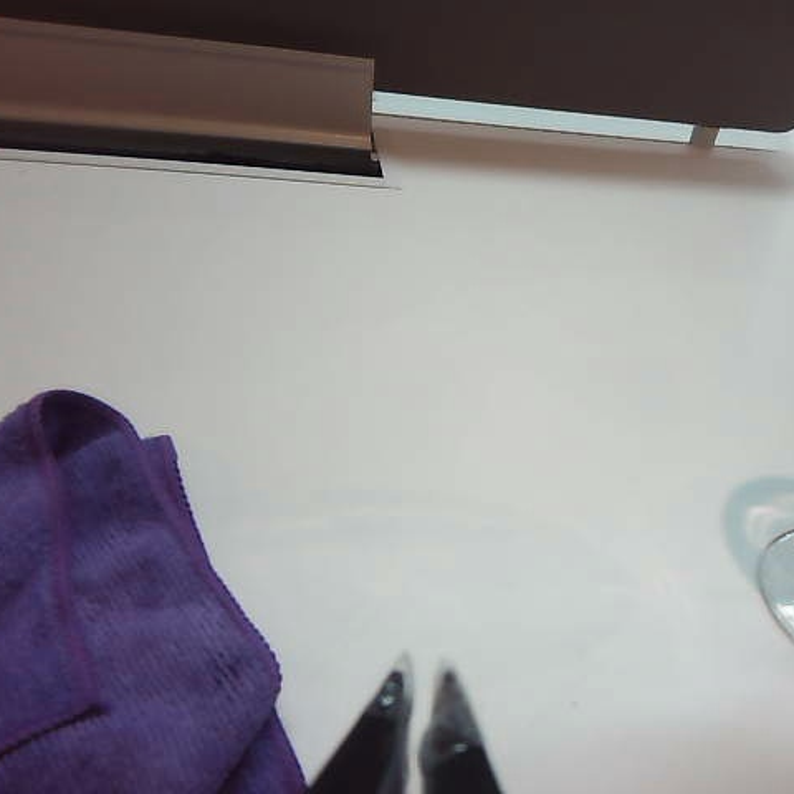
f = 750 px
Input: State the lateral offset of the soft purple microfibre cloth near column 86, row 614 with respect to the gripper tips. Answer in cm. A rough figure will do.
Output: 11 centimetres left.
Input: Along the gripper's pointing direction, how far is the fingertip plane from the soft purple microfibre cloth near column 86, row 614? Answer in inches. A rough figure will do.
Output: About 4 inches.
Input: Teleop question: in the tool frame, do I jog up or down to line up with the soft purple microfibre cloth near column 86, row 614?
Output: Down.
